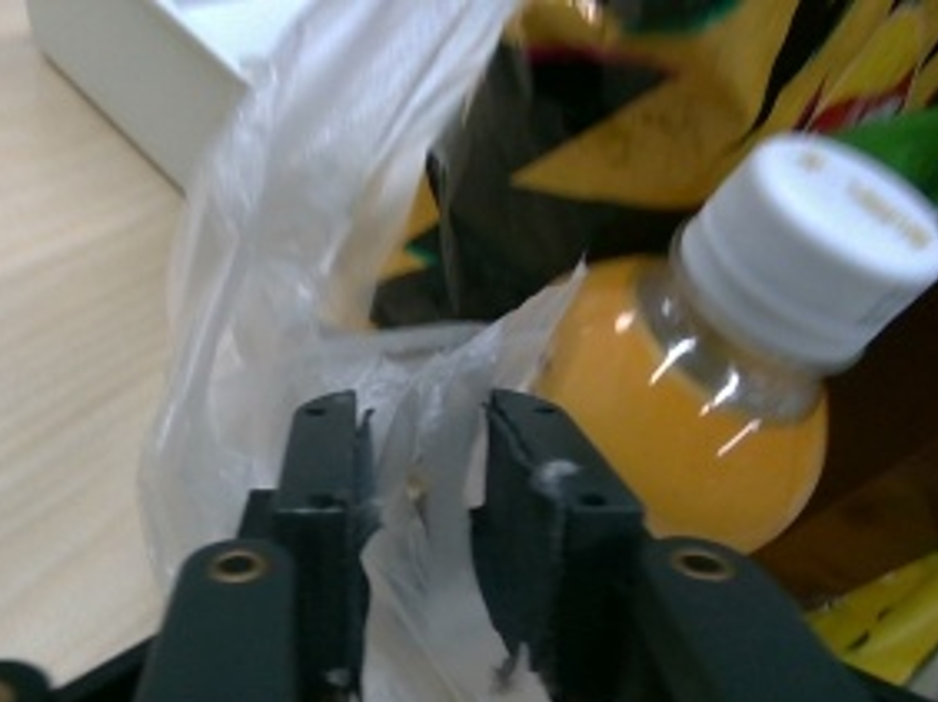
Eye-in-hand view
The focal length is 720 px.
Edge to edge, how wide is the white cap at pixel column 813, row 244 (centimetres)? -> 3.2 cm
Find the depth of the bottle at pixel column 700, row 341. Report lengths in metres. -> 0.111 m
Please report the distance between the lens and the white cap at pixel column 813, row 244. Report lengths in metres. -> 0.092 m
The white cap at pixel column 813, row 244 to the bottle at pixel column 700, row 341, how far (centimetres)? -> 2.3 cm
